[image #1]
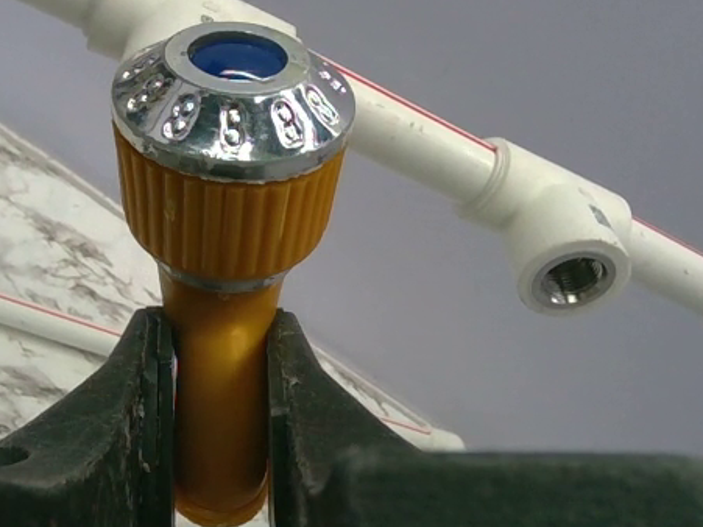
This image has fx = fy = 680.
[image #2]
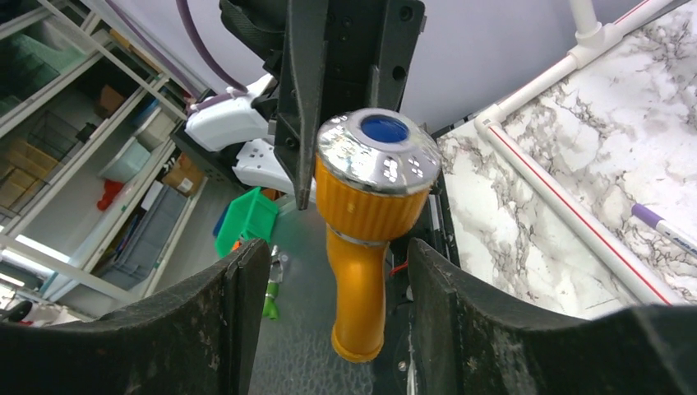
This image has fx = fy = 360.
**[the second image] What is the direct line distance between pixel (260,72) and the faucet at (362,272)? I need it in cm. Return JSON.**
{"answer_cm": 62.9}

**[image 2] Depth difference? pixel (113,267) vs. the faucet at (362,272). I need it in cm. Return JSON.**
{"answer_cm": 171.2}

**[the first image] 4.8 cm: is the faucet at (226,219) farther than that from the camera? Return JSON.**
{"answer": true}

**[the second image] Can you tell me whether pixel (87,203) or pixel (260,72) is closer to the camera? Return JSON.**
{"answer": "pixel (260,72)"}

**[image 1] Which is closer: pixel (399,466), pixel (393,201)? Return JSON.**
{"answer": "pixel (399,466)"}

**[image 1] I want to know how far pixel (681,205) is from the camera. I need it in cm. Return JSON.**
{"answer_cm": 61.4}

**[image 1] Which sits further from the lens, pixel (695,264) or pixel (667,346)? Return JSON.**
{"answer": "pixel (667,346)"}

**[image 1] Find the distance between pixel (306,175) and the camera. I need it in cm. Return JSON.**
{"answer_cm": 10.0}

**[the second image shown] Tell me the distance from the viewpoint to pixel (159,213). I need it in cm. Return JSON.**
{"answer_cm": 208.8}

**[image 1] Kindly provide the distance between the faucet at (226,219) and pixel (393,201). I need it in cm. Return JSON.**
{"answer_cm": 57.8}

